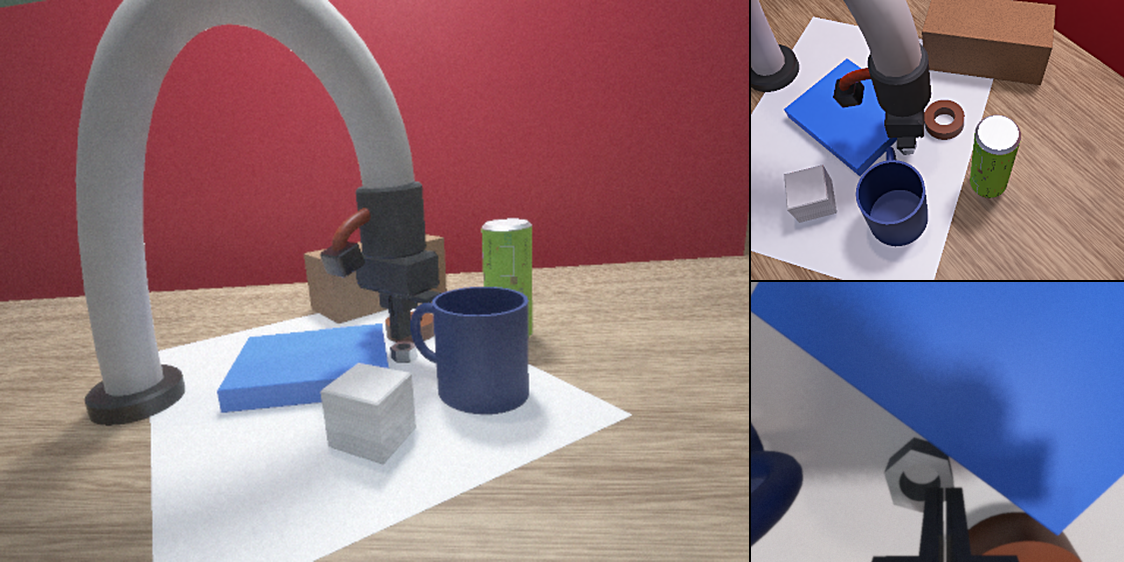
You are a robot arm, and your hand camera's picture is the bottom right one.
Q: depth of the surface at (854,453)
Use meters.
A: ~0.122 m
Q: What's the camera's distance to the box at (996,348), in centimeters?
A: ~8.5 cm
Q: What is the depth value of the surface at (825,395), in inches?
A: ~4.5 in
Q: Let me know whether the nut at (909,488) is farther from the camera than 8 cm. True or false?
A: true
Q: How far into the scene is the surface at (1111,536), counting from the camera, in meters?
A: ~0.136 m
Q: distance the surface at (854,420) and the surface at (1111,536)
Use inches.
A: ~5.3 in
